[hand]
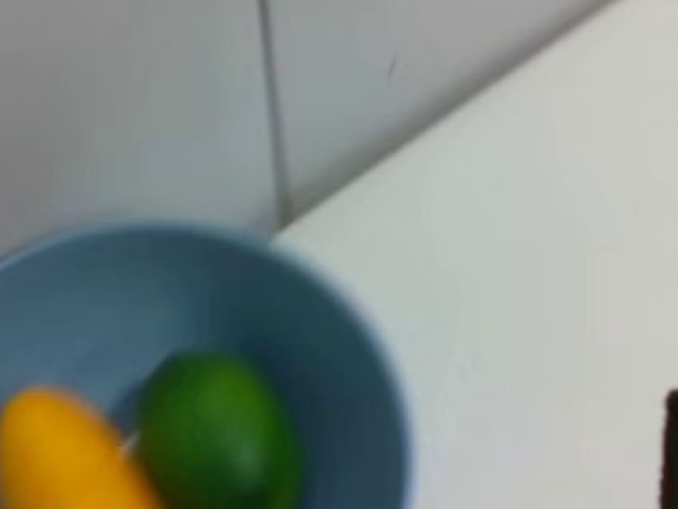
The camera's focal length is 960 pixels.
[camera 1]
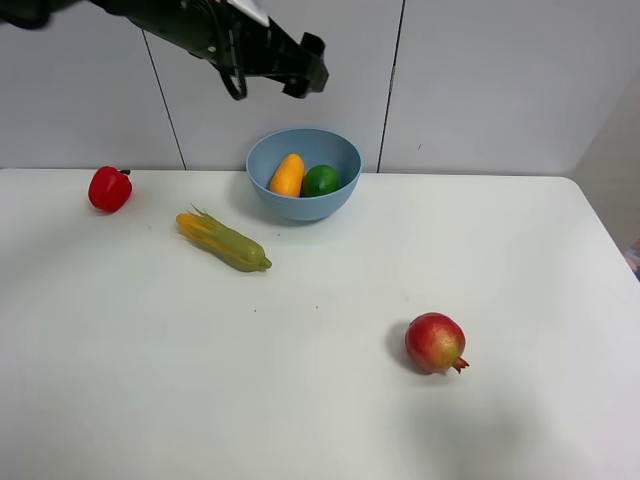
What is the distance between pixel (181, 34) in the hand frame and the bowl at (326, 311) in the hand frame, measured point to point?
13.1 centimeters
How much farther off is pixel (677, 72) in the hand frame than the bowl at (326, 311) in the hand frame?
19.0 centimeters
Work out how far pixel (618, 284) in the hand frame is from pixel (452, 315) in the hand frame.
8.8 centimeters
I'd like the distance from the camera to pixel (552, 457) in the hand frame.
43.5 centimeters
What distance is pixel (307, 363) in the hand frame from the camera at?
42.3 centimeters
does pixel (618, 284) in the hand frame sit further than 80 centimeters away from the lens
No
